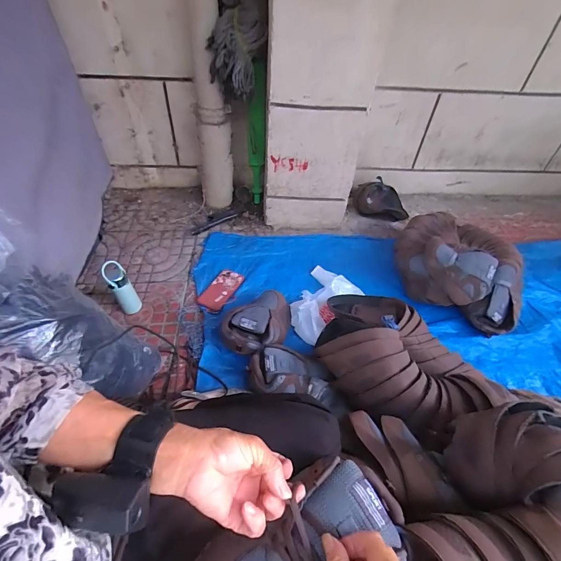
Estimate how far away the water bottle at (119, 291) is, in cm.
89.2
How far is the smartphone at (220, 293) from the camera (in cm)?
99.4
